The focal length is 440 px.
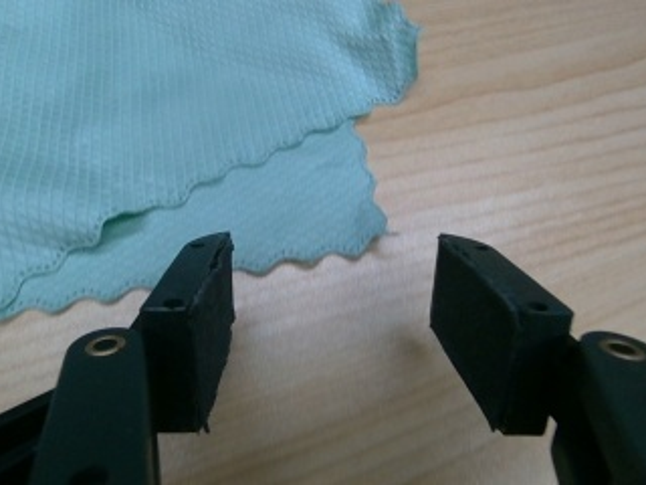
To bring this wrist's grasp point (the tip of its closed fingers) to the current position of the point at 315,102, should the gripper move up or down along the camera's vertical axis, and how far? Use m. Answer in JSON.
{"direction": "up", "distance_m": 0.057}

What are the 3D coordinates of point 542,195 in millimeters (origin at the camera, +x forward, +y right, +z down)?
(144, 69, -15)

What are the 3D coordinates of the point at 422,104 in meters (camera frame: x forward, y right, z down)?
(0.160, 0.036, -0.050)

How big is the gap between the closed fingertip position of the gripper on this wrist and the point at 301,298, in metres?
0.011

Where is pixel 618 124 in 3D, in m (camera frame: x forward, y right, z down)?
(0.164, 0.105, -0.042)

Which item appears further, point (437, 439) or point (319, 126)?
point (319, 126)

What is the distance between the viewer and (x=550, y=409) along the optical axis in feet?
0.241

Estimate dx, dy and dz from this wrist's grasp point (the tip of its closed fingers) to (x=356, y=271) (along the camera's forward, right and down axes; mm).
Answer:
(10, 8, 1)

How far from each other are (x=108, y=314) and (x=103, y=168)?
4.9cm

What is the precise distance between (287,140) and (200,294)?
8.5cm

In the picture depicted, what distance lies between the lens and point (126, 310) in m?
0.111

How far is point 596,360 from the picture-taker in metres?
0.065

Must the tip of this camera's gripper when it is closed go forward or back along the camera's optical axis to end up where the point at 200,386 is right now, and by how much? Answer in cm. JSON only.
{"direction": "back", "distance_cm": 4.2}

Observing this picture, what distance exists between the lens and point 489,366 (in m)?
0.077

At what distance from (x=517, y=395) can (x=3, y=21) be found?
19.8 cm

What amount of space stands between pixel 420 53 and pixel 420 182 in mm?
65

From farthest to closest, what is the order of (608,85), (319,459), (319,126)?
(608,85)
(319,126)
(319,459)

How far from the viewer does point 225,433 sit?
0.099 meters

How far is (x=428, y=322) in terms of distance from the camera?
11.8cm

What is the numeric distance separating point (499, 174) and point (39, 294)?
14.2 centimetres

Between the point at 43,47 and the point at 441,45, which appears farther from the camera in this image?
the point at 441,45

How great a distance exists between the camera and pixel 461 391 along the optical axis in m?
0.110

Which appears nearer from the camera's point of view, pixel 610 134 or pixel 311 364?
pixel 311 364

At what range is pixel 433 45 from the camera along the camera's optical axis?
17.8 cm

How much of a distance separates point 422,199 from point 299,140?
4.4cm

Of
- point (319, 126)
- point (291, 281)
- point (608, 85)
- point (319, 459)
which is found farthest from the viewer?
point (608, 85)

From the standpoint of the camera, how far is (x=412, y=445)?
0.335ft
